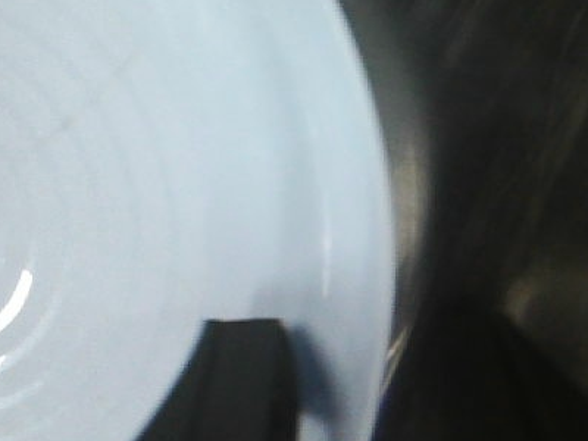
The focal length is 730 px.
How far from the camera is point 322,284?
0.376 ft

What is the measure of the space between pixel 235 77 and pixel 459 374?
57mm

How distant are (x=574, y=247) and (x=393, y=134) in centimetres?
3.5

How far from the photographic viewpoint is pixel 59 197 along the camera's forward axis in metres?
0.134

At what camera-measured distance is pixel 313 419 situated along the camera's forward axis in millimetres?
115

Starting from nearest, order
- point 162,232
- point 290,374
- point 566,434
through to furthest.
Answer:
point 566,434, point 290,374, point 162,232

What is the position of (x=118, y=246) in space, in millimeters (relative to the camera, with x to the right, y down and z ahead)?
(-31, 4, 134)

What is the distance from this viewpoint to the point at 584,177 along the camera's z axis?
0.114 metres

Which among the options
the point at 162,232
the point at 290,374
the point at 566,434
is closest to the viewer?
the point at 566,434

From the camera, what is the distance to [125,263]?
134mm

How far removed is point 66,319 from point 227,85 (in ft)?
0.191

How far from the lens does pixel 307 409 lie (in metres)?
0.114

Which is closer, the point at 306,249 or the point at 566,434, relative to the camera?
the point at 566,434

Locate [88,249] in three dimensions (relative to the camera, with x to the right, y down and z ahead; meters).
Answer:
(-0.037, 0.005, 0.137)

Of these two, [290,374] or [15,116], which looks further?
[15,116]

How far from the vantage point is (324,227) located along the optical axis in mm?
114

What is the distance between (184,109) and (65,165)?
0.089 ft

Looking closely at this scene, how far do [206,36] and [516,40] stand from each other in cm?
4.9

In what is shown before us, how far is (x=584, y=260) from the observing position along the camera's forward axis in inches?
4.56

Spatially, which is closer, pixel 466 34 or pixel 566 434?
pixel 566 434

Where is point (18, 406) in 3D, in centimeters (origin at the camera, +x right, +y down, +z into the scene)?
(-5.2, 3.5, 14.6)

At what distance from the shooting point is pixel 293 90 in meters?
0.111

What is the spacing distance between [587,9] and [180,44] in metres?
0.064
